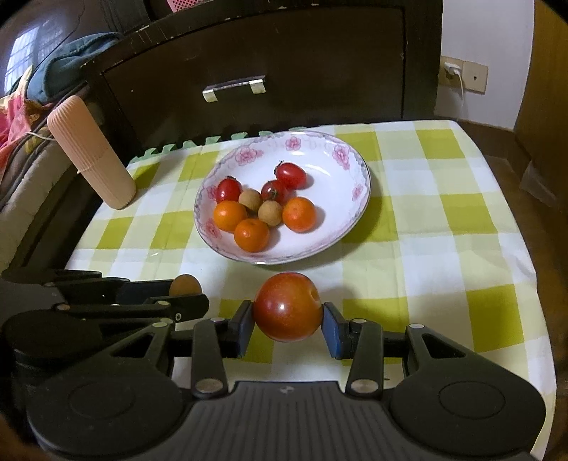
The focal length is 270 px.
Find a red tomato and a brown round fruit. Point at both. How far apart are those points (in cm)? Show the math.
Red tomato: at (287, 306), depth ≈ 12.9 cm
Brown round fruit: at (271, 210), depth ≈ 25.5 cm
Difference in the image plane ≈ 6.6 cm
Depth difference = 25.5 − 12.9 = 12.6 cm
Straight-line distance = √(difference in the image plane² + depth difference²) = √(6.6² + 12.6²) = 14.2 cm
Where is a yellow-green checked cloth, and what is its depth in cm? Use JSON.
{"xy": [435, 253], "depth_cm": 22.1}
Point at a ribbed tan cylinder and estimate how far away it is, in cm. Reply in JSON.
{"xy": [101, 157], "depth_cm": 28.0}
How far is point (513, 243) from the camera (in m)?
0.20
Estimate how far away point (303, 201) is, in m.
0.24
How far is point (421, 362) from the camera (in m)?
0.06
